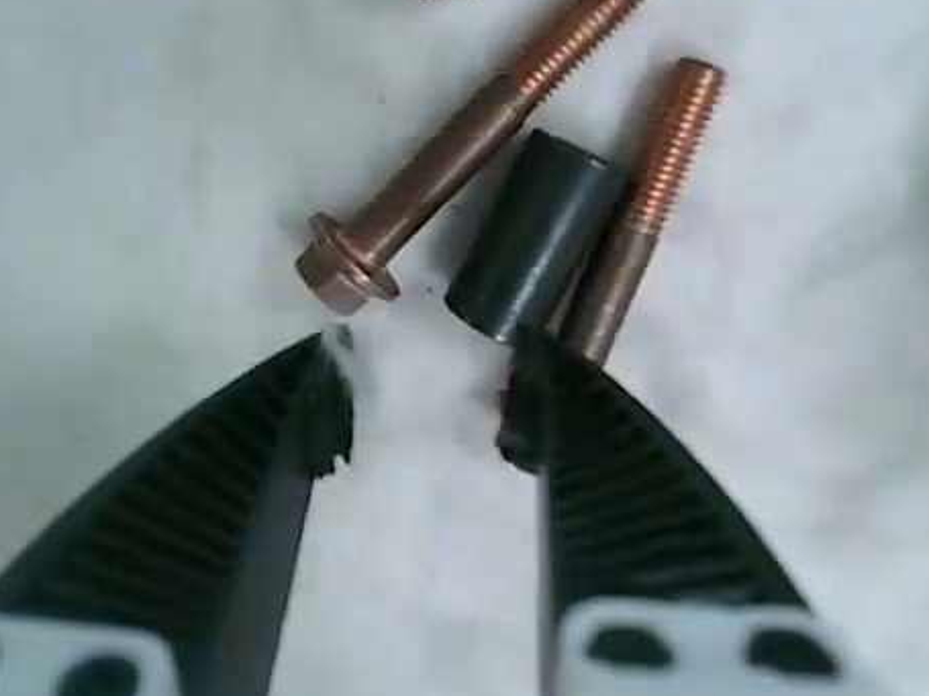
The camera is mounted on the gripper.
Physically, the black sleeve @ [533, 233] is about 3.5 cm in length.
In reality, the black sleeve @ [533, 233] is 1.8 cm wide.
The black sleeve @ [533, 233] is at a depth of 15.0 cm.
